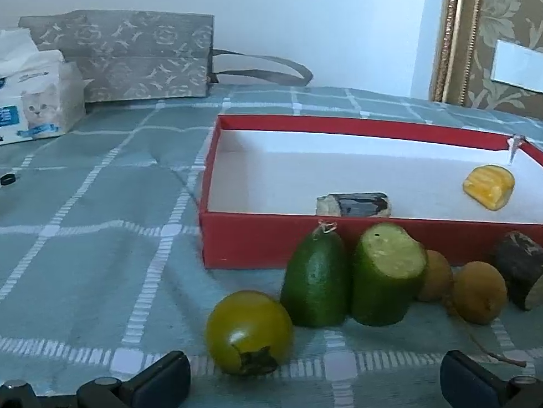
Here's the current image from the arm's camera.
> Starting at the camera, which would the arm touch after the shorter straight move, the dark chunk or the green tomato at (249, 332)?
the green tomato
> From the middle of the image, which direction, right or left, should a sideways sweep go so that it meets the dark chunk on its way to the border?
right
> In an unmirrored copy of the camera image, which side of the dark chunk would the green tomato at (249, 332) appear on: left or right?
left
